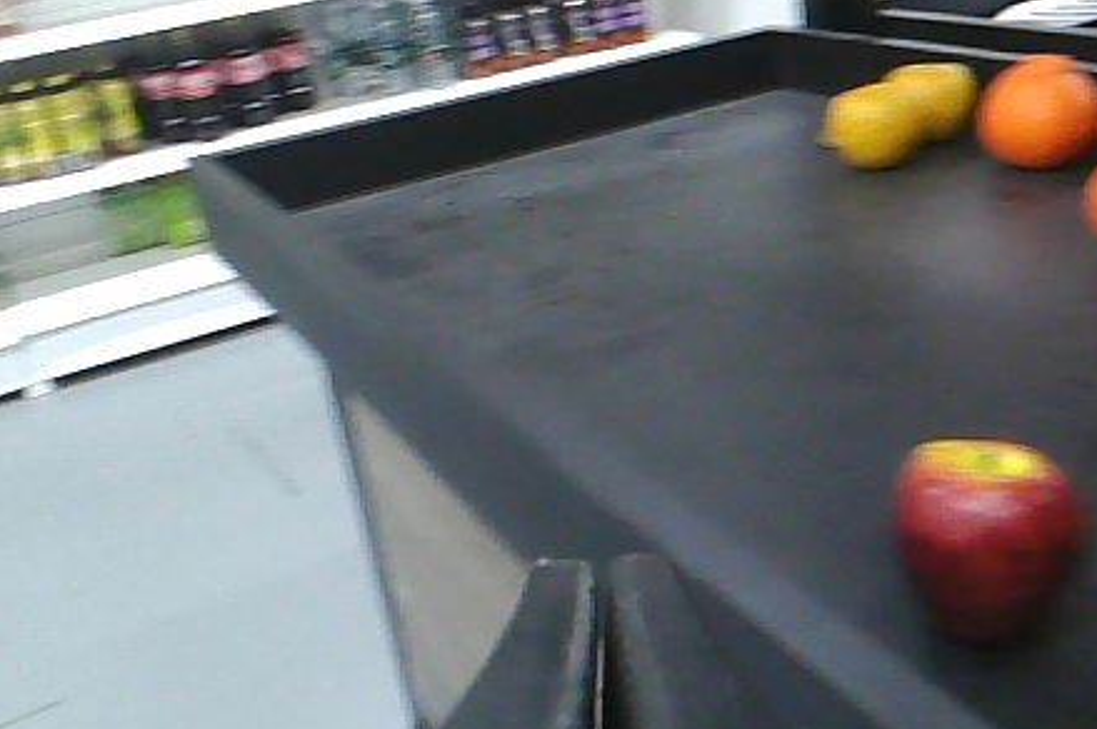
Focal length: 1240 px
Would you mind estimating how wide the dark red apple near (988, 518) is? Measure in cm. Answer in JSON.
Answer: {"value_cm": 7.2}
